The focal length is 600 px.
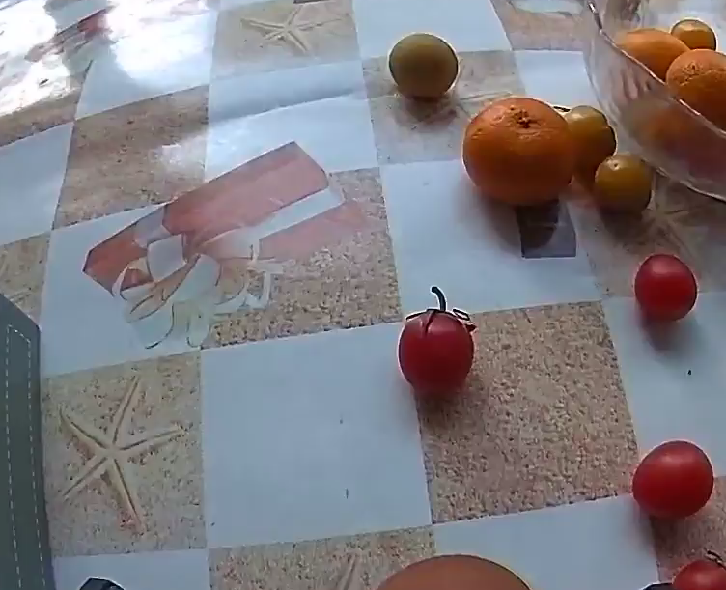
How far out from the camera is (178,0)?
0.947 feet

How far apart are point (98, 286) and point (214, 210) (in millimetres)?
51

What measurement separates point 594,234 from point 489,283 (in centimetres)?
4.4

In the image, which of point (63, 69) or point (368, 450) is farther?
point (63, 69)

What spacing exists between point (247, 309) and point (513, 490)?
102 millimetres

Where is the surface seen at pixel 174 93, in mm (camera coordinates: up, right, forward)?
(93, -83, 249)

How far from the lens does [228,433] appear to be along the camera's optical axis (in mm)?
175

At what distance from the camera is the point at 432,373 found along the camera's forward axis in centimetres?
16.5

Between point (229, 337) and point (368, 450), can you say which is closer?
point (368, 450)

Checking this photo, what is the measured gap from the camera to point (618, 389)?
17.2 centimetres

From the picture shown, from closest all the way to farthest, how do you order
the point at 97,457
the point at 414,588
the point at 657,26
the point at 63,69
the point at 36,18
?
the point at 414,588, the point at 97,457, the point at 657,26, the point at 63,69, the point at 36,18

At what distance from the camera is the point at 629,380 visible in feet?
0.57

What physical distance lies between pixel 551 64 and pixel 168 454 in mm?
220

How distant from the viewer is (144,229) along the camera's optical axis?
21.4cm

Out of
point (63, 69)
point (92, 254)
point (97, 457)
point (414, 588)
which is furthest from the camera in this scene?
point (63, 69)

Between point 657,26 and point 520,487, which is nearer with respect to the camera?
point 520,487

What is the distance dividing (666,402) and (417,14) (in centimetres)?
20.4

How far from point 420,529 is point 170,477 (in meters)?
0.08

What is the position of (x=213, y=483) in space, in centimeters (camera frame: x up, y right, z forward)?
(-5.5, -4.5, 16.8)

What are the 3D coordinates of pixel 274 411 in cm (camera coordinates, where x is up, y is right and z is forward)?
(-3.5, -2.7, 17.7)

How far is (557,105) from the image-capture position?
23.0 cm

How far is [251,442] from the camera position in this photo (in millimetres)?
173

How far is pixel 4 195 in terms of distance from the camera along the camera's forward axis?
0.23 meters
